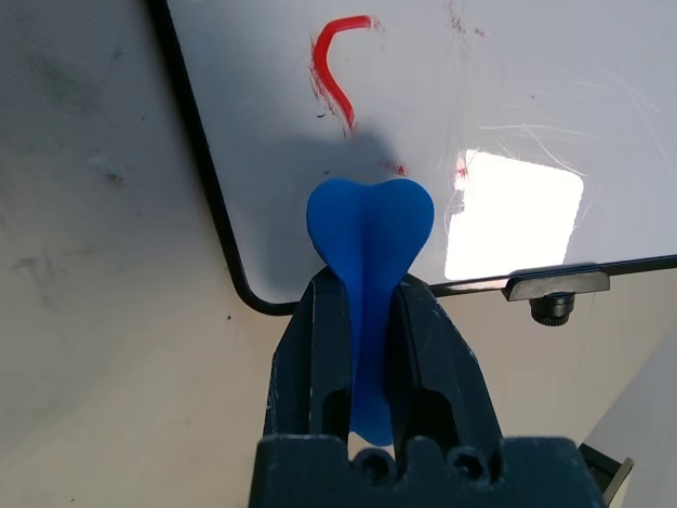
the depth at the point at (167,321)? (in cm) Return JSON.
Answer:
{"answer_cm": 13.2}
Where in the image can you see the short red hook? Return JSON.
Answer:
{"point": [320, 62]}
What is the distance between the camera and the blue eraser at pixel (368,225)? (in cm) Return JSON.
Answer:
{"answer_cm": 10.8}
